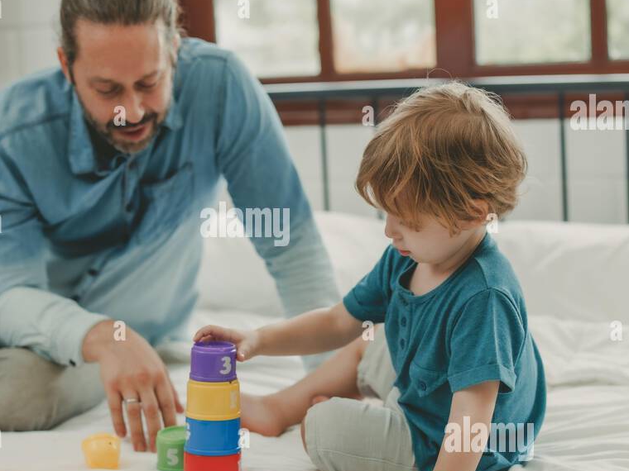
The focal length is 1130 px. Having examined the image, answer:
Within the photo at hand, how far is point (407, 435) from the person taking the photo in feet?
4.61

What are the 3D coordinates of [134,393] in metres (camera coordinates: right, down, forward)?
(-0.24, 0.22, 1.52)

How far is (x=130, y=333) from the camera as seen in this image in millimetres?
1575

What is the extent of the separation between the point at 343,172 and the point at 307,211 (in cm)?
84

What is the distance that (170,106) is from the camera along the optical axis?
1.80 metres

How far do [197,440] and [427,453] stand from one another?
28 cm

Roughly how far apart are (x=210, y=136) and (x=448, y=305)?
66 centimetres

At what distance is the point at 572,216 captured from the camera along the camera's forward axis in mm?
2591

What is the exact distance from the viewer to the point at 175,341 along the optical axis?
6.81 feet

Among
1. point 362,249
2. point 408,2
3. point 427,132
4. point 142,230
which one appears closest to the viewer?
point 427,132

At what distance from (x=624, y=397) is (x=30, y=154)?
0.98 metres

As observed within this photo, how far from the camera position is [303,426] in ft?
4.79

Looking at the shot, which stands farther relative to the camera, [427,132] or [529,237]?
[529,237]

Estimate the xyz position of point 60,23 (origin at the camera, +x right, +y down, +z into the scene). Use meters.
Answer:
(-0.39, -0.33, 1.72)

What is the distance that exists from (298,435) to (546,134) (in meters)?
1.21

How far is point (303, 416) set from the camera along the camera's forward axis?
165 cm

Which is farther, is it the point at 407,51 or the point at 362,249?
the point at 407,51

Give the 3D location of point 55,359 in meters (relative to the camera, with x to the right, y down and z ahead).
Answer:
(-0.40, 0.19, 1.70)

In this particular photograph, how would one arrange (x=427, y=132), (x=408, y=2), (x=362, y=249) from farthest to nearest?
(x=408, y=2), (x=362, y=249), (x=427, y=132)

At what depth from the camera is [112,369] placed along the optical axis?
1512 millimetres

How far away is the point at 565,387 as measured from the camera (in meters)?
1.76

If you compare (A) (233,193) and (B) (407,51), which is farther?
(B) (407,51)

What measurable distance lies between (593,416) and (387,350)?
0.30 m
